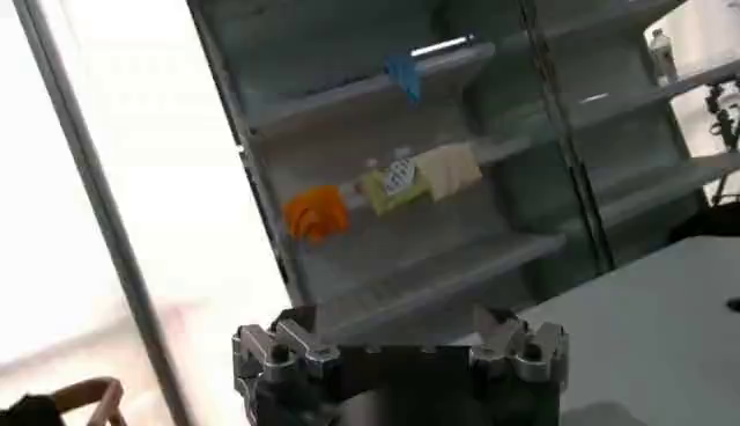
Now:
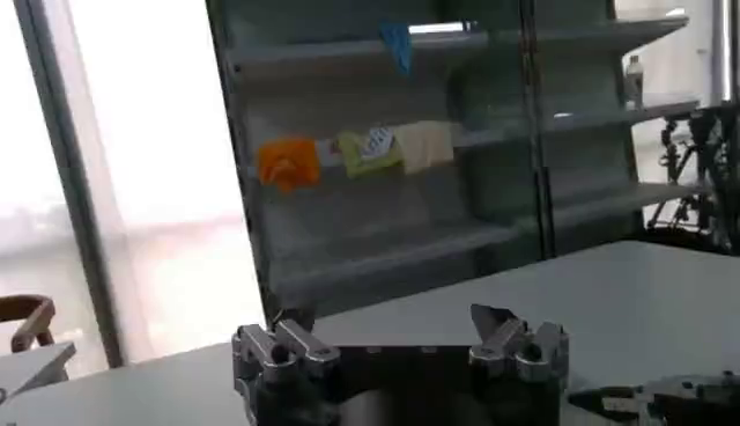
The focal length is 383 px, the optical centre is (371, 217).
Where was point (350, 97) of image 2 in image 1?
[367, 133]
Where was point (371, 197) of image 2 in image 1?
[405, 227]
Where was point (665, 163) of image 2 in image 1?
[718, 132]
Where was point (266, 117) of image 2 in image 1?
[289, 169]
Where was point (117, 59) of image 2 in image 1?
[146, 142]
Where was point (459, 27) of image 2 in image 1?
[462, 40]
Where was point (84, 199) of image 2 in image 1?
[136, 277]
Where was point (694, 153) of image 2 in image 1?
out of view
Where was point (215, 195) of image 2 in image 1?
[254, 252]
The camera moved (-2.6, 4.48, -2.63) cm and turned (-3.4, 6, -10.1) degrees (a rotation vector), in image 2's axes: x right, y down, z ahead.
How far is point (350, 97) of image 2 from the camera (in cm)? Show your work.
Match in image 1: (367, 133)
Lens distortion: small
Without the rotation = (367, 133) rotated by (3.4, -6, 10.1) degrees = (344, 106)
Parallax in y = 106 − 97 = 9 px, too small to triangulate
Depth ≈ 158.9 cm
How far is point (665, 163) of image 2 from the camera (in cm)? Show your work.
Match in image 1: (718, 132)
Lens distortion: small
Without the rotation = (718, 132) rotated by (3.4, -6, 10.1) degrees = (664, 171)
Parallax in y = 171 − 163 = 8 px, too small to triangulate
Depth ≈ 202.7 cm
